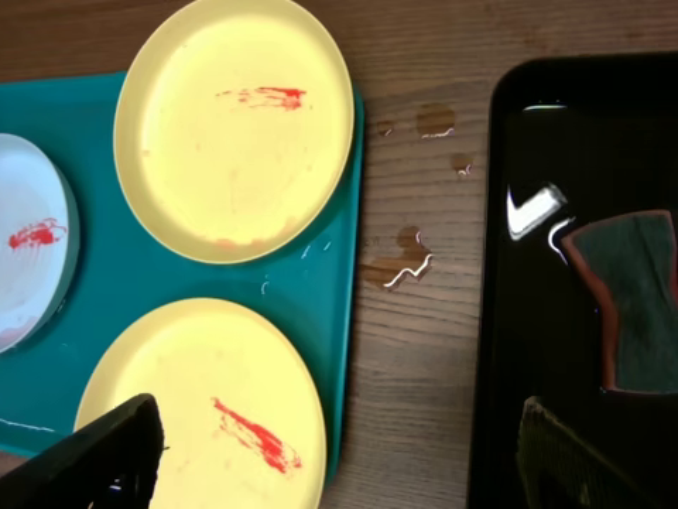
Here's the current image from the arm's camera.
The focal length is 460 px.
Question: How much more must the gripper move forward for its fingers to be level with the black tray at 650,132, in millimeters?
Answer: 192

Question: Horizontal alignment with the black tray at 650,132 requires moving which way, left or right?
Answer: right

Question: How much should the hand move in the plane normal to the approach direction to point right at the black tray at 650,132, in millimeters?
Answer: right: 176, up: 26

